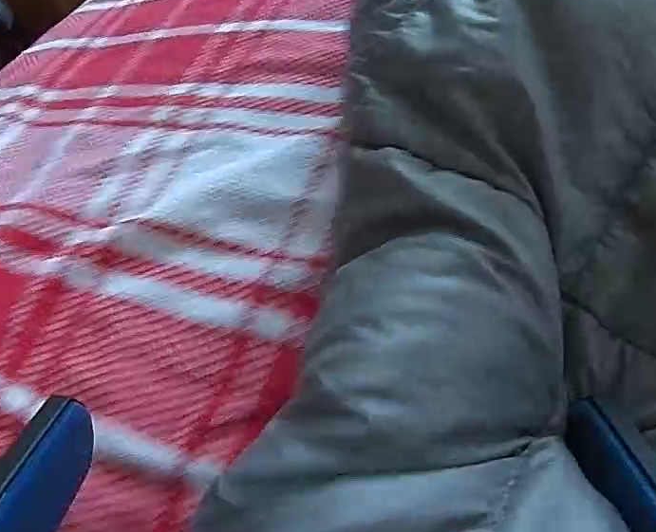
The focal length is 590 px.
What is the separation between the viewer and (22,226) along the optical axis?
6.88 inches

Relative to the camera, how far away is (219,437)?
12.1 cm

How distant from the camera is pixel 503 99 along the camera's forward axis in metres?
0.12

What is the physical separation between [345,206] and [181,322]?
0.05 meters

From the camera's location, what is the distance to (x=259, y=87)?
0.626ft

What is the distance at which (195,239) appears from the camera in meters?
0.15

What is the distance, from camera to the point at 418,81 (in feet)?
0.40

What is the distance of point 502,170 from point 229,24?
0.16 metres

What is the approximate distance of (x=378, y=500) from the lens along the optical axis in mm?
78

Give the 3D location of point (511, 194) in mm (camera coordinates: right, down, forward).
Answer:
(36, -14, 112)

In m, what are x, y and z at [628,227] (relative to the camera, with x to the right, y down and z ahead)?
(0.062, -0.007, 0.110)

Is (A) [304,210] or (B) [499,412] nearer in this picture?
(B) [499,412]

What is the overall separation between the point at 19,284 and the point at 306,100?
107 millimetres

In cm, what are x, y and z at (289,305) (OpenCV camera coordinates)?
(-0.9, 0.9, 13.8)

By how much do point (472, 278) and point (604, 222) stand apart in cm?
3.7

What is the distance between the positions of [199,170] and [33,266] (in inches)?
2.33

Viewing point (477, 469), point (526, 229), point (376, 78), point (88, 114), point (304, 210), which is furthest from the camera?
point (88, 114)

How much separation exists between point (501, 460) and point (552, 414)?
0.058 ft

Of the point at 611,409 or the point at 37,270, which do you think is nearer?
the point at 611,409

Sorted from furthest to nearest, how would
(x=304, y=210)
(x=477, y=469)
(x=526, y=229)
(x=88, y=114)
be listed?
(x=88, y=114) → (x=304, y=210) → (x=526, y=229) → (x=477, y=469)

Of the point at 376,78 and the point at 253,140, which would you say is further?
the point at 253,140

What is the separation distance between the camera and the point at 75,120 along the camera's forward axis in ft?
0.68

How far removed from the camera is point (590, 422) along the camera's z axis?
0.316 feet
